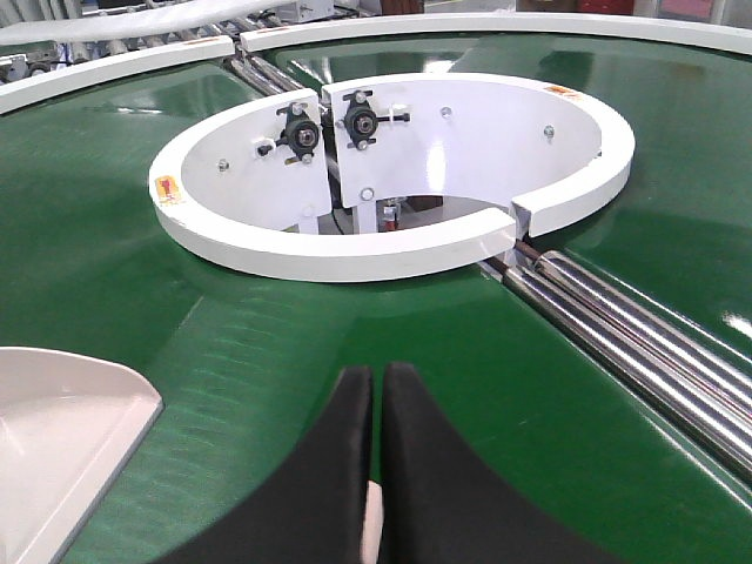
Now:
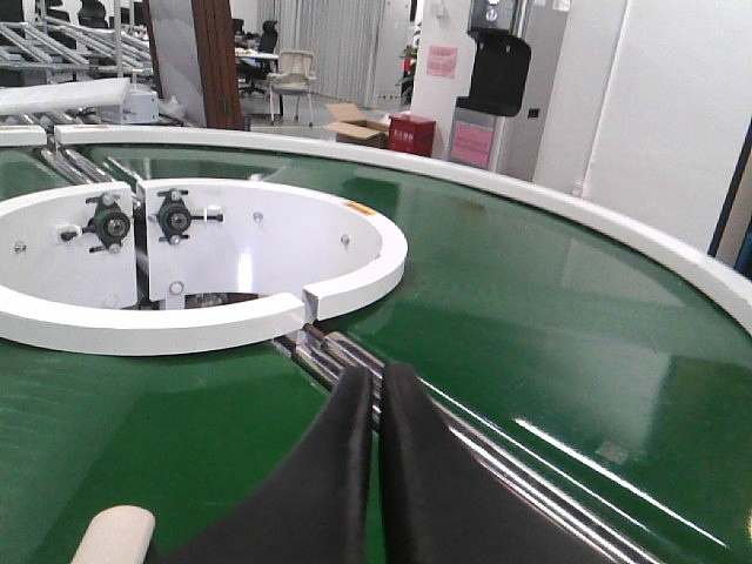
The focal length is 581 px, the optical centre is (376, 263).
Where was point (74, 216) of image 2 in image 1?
[268, 129]
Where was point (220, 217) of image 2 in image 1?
[406, 117]
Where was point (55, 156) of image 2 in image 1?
[244, 66]
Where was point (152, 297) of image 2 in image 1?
[345, 204]
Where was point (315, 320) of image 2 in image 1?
[525, 235]
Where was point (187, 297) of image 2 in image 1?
[378, 202]
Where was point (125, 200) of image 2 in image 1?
[312, 108]
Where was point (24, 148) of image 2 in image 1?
[215, 60]
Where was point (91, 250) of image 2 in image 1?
[286, 162]
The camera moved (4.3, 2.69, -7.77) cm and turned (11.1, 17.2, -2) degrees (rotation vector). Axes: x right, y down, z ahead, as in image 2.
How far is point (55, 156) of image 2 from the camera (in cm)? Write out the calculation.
Match in image 1: (244, 66)
Lens distortion: small
Corrected for the turn = (244, 66) rotated by (-11.1, -17.2, 2) degrees = (58, 162)
Parallax in y = 162 − 156 = 6 px, too small to triangulate
Depth by eye ≈ 132.0 cm
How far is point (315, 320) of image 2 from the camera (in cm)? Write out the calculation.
Match in image 1: (525, 235)
Lens distortion: small
Corrected for the turn = (525, 235) rotated by (-11.1, -17.2, 2) degrees = (346, 350)
Parallax in x = 346 − 315 = 31 px
Pixels from centre = 346 − 376 = -30 px
Depth = (focal length × move right − pixels from centre × move ahead) ÷ parallax = (581 × 4.3 − (-30) × (-7.77)) ÷ 31 = (2498.3 − 233.1) ÷ 31 = 2265.2 ÷ 31 = 73.1 cm
